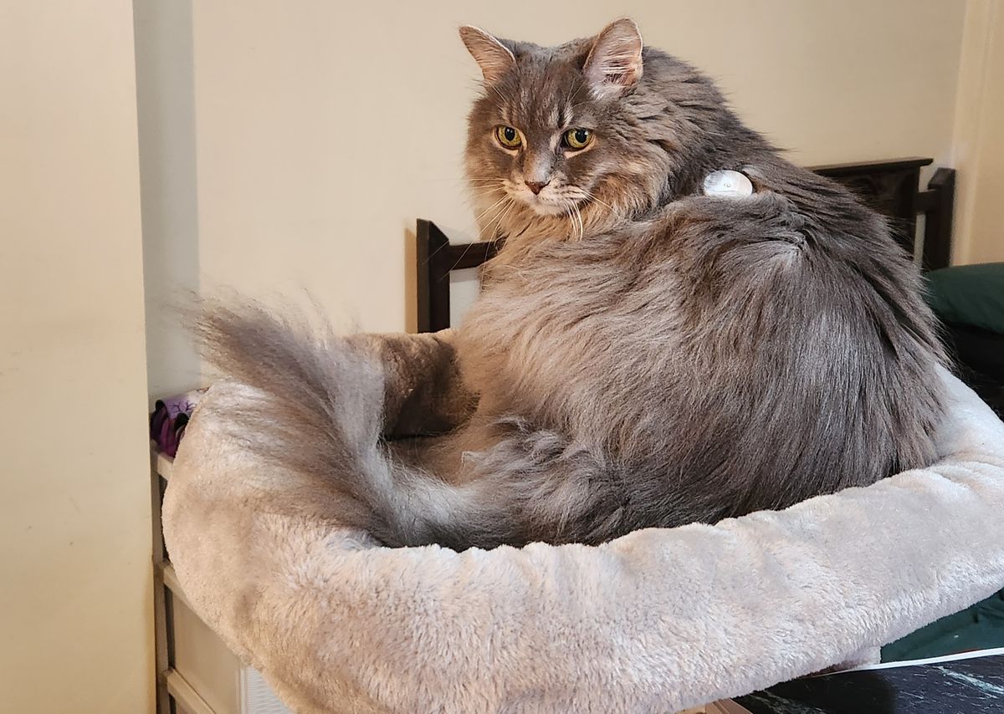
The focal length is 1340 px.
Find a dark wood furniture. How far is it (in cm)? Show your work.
Position in the image: (858, 179)
Opposite edges: (420, 275), (954, 195)
Apparent span = sqrt((954 - 420)^2 + (275 - 195)^2) = 540 px
Actual span: about 60.0 cm
Distance = focal length * actual span / apparent span = 1340 * 60.0 / 540 = 148.9 cm
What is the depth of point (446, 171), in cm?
117.4
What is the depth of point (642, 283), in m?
0.75
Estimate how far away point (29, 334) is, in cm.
91.5
